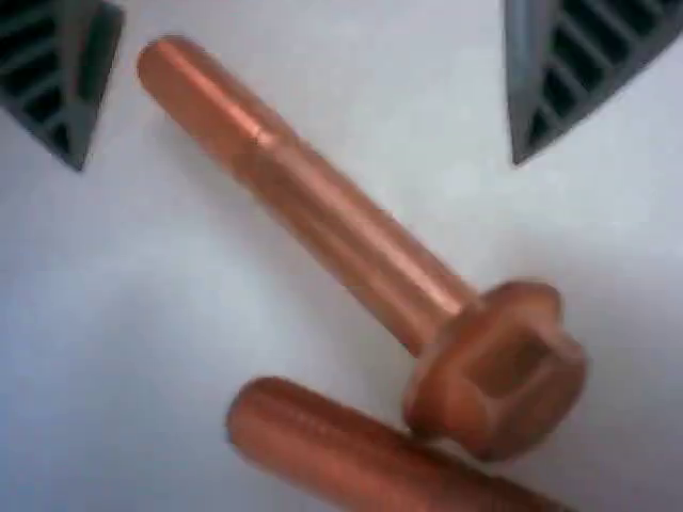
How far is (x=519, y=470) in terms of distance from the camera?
0.161 meters

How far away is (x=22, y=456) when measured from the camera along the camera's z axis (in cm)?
16.3

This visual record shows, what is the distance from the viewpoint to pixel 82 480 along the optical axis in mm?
168

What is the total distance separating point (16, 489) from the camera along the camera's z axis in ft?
0.558

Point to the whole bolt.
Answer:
(352, 244)

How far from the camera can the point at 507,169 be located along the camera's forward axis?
4.67 inches
